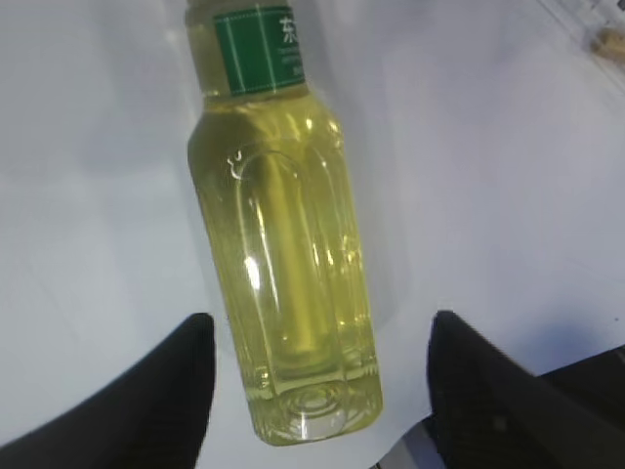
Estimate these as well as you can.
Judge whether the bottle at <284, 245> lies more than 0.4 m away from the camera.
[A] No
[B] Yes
[A] No
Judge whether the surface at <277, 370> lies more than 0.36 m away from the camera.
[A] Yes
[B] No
[B] No
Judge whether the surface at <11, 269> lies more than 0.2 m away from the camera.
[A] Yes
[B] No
[A] Yes
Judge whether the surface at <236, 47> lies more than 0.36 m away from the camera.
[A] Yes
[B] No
[B] No
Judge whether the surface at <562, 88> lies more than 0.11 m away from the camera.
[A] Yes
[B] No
[A] Yes
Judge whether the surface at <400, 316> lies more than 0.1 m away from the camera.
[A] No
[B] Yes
[B] Yes
